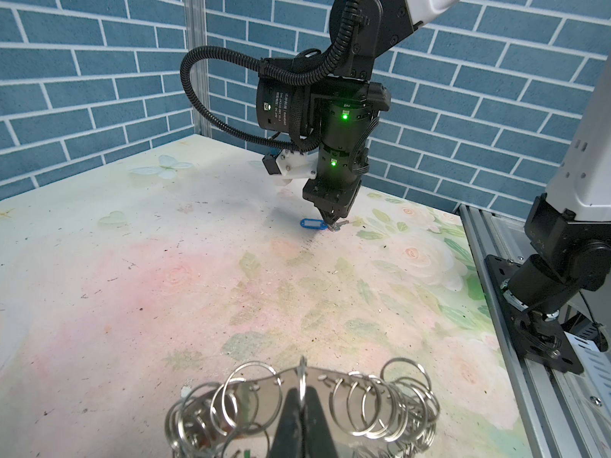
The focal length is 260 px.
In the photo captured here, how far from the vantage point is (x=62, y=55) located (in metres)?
0.43

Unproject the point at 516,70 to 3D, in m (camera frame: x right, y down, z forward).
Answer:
(0.387, -0.271, 0.509)

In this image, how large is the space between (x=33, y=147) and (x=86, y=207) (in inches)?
5.47

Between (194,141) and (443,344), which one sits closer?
(443,344)

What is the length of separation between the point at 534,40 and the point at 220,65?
0.65 m

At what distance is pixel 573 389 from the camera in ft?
0.93

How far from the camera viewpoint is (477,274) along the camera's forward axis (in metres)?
0.43

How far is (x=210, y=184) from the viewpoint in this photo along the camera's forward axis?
20.05 inches

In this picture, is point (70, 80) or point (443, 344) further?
point (70, 80)

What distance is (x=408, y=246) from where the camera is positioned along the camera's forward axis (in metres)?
0.46

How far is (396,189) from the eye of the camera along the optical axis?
0.67m

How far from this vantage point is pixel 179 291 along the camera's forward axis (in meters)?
0.30

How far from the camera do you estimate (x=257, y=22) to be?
24.18 inches

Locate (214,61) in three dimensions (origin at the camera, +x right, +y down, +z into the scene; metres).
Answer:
(-0.233, -0.394, 0.682)

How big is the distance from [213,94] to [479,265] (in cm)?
73.4

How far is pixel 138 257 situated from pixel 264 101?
0.24 metres

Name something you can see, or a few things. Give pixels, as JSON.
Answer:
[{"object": "keyring", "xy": [343, 379]}]

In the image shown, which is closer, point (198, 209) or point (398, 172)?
point (198, 209)
